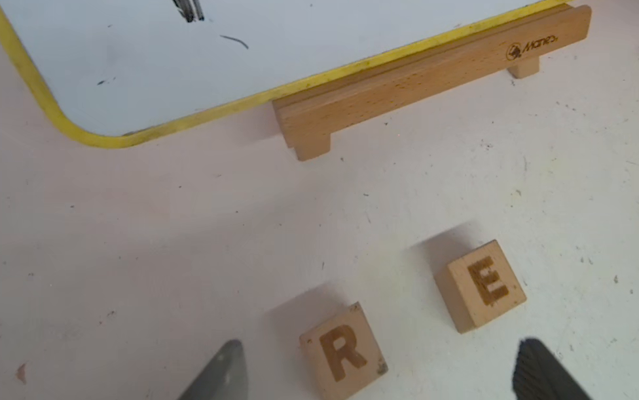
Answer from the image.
I want to know how far point x=141, y=248 is from the camera.
9.7 in
From where this photo was taken, how far away is point x=183, y=244?
9.7 in
Depth of point x=594, y=56 from the viewer?
11.1 in
what depth is point x=247, y=341 at
9.1 in
I'd like to know the distance between point x=594, y=56 and point x=141, y=248.
12.3 in
What's the distance to point x=195, y=86 from the camera position?
7.9 in
